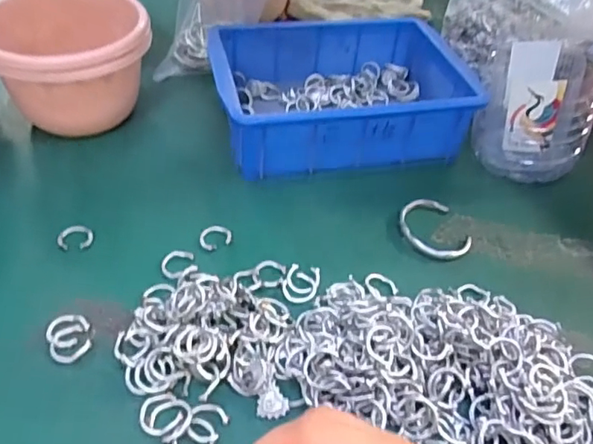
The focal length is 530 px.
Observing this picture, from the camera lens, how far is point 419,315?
14.10 inches

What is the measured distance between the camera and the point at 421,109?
0.48 m

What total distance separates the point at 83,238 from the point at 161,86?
0.23 metres

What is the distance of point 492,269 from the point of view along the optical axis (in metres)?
0.43

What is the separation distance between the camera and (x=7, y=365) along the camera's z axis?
344 millimetres

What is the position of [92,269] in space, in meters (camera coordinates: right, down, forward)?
(-0.155, 0.036, 0.405)

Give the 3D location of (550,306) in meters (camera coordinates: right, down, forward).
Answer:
(0.196, 0.065, 0.412)

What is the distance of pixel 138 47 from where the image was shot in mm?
484

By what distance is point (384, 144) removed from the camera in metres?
0.50

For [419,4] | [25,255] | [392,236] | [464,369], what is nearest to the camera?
[464,369]

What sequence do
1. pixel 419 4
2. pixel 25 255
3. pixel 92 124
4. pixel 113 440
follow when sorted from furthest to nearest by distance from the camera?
pixel 419 4
pixel 92 124
pixel 25 255
pixel 113 440

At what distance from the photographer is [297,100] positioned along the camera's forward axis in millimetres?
564

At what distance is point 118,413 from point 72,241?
0.15m

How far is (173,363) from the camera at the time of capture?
1.137ft

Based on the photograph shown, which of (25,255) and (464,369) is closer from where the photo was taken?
(464,369)

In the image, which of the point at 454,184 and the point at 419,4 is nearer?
the point at 454,184

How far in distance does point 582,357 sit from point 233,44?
0.43m

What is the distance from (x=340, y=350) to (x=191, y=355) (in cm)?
9.5

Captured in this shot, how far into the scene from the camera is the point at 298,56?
1.926 feet

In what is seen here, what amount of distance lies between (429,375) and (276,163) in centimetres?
23.1

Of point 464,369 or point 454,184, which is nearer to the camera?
point 464,369

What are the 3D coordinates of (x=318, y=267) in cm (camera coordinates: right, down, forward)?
(1.7, 3.5, 41.9)

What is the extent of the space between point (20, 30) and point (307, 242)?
0.35m
